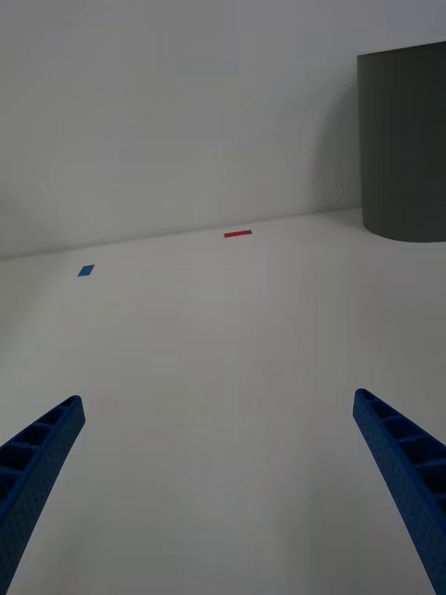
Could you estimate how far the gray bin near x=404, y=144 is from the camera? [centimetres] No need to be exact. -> 43 centimetres
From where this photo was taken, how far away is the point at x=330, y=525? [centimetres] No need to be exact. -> 20 centimetres
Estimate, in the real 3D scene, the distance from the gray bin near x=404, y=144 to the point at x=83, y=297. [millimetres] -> 435 millimetres
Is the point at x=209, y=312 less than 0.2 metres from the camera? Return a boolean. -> False
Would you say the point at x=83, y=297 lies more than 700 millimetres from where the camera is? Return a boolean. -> False
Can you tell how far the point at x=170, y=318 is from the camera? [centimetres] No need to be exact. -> 40 centimetres
